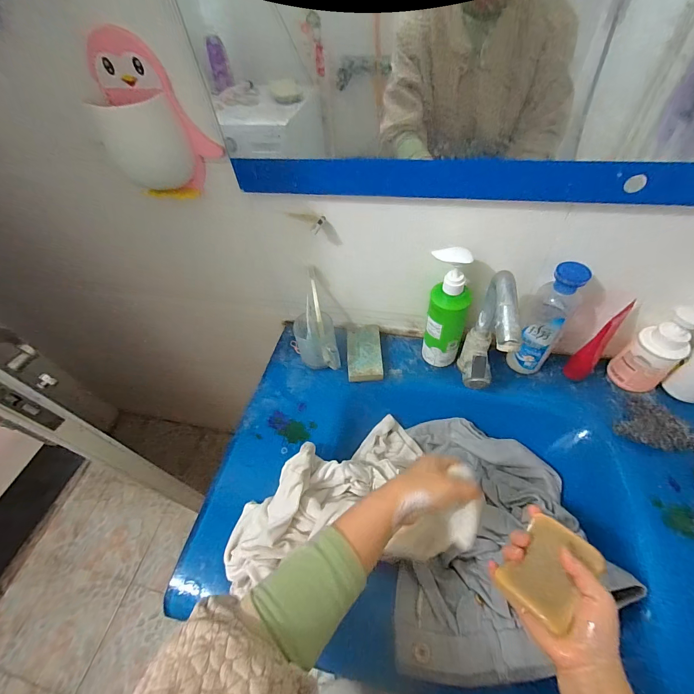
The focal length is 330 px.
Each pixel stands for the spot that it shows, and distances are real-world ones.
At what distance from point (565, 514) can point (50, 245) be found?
155.5 centimetres

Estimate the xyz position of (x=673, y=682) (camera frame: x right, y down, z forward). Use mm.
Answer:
(355, 366, 362)

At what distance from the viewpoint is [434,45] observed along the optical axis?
747mm

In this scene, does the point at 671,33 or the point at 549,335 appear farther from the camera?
the point at 671,33

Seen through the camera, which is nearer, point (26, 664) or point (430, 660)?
point (430, 660)

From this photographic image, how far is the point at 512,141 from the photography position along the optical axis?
2.676 feet

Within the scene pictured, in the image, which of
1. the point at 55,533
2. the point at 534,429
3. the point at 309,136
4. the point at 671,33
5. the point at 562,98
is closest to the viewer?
the point at 534,429

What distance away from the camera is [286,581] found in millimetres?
281

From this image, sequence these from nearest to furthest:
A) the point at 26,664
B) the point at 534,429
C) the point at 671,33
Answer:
1. the point at 534,429
2. the point at 671,33
3. the point at 26,664

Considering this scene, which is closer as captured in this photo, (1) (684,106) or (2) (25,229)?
(1) (684,106)

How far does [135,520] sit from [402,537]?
1.26m

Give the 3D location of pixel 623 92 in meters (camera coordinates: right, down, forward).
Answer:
(0.862, -0.795, 1.037)

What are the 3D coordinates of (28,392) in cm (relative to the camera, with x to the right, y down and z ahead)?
(-43.9, 6.3, 45.7)

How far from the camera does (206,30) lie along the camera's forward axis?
5.378 ft

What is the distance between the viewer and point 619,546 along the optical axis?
45.9 cm

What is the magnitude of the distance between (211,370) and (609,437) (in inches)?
55.55

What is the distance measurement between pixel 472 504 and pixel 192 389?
4.468 feet

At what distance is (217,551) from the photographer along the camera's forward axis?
474 millimetres

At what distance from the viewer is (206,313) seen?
1.40 m

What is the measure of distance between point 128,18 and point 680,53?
1317mm

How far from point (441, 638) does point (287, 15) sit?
227.8cm

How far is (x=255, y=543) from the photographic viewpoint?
1.442 feet

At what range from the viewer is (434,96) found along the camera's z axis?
0.80 m
